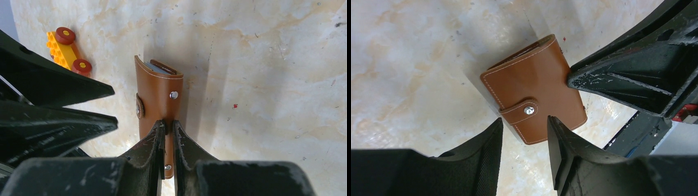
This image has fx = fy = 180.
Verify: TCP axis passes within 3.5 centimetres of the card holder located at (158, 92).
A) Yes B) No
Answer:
A) Yes
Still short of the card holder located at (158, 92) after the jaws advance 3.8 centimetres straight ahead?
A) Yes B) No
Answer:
B) No
